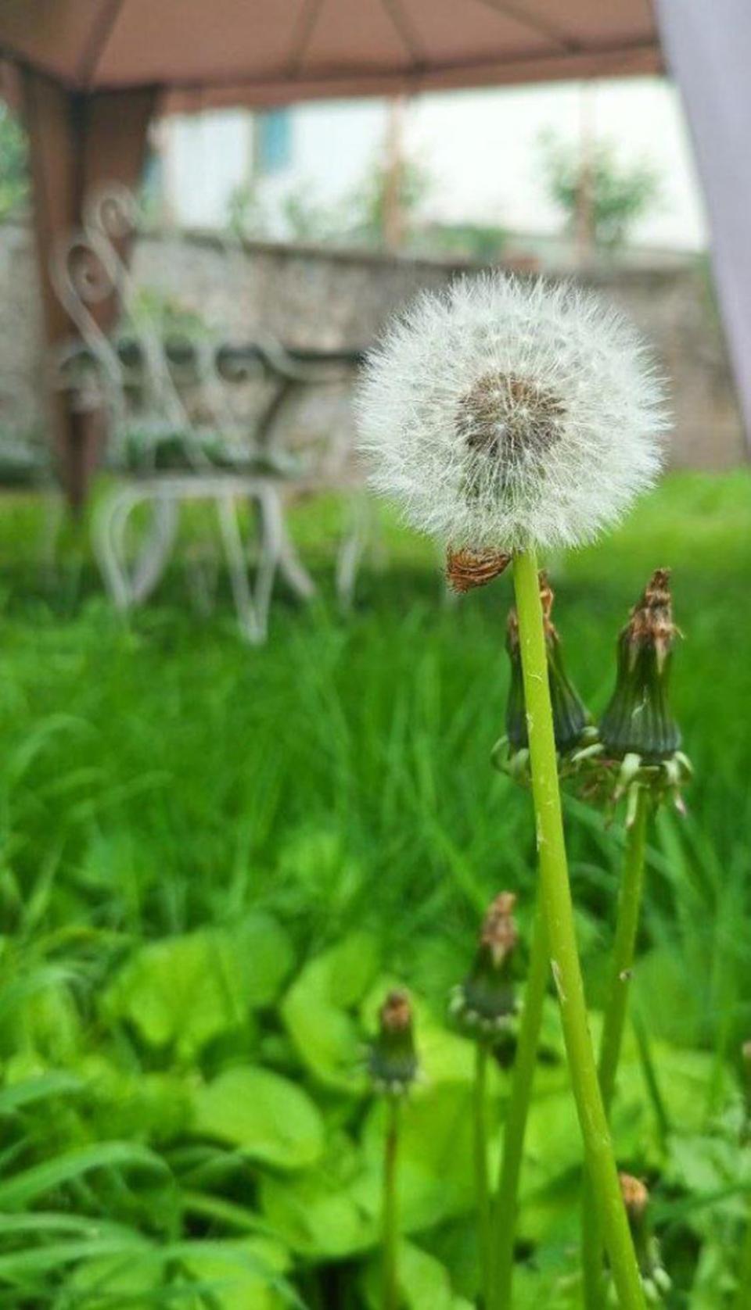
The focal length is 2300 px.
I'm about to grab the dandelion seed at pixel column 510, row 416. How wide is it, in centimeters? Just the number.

4.4

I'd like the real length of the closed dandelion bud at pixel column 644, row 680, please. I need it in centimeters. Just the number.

3.0

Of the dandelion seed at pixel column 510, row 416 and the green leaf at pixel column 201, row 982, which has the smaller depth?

dandelion seed

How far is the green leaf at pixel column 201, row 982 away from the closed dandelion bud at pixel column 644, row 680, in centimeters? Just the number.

24.6

